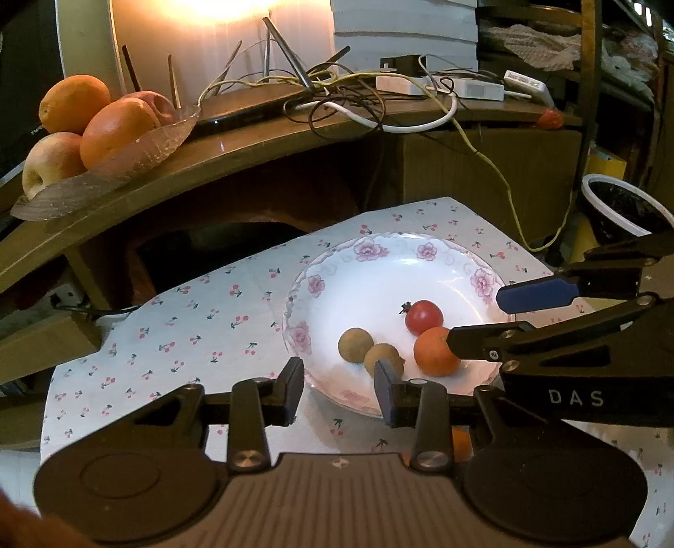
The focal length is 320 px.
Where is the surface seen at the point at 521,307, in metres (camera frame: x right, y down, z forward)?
(0.106, 0.009, 0.160)

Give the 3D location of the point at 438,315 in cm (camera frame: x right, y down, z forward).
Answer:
(7.5, 1.7, 23.0)

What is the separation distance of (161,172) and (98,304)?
6.99 inches

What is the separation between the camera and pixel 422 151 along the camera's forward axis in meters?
0.353

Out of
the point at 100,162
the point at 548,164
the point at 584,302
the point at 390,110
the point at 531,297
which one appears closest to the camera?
the point at 531,297

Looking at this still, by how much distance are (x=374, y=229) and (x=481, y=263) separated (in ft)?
0.440

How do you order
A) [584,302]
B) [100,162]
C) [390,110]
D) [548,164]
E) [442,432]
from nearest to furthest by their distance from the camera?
[442,432] < [100,162] < [584,302] < [390,110] < [548,164]

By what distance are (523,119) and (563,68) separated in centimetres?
23.6

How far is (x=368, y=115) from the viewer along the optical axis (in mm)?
305

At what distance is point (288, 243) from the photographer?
1.166 feet

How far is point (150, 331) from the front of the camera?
282mm

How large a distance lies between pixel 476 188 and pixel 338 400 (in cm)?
37.3

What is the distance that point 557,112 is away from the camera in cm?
36.0

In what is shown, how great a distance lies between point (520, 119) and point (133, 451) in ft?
1.820

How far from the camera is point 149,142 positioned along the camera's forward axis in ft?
0.674

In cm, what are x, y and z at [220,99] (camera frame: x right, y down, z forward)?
(-18.2, -29.5, 39.0)

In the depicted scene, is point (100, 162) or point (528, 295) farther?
point (100, 162)

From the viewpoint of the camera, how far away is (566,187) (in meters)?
0.489

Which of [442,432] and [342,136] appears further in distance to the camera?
[342,136]

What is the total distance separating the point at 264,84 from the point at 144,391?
46.9 cm

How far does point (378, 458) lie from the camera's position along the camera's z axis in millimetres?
57

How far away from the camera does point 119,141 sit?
0.195 m

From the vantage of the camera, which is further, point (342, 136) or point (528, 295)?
point (342, 136)
